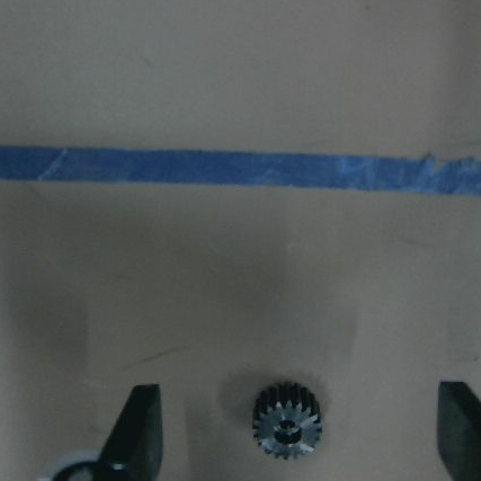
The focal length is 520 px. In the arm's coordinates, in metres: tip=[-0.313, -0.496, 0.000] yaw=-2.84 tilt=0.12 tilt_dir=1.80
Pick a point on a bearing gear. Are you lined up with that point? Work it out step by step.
Bearing gear: at (287, 424)
Spot straight below the gripper: (295, 384)
Gap right in the picture ≈ -0.003 m
Gap up in the picture ≈ -0.012 m
Picture right, in the arm's axes = (cos(yaw), sin(yaw)) = (cos(-2.84), sin(-2.84)) = (-0.955, -0.297)
Picture up, in the arm's axes = (-sin(yaw), cos(yaw)) = (0.297, -0.955)
Move = gap right · picture right + gap up · picture up = -0.003 · (-0.955, -0.297) + (-0.012) · (0.297, -0.955) = (-0.001, 0.012) m
Target = tip + move = (-0.313, -0.496) + (-0.001, 0.012) = (-0.314, -0.484) m
Distance to move = √((-0.001)² + 0.012²) = 0.012 m
Lined up (within 0.02 m)? 0.012 < 0.02, so yes
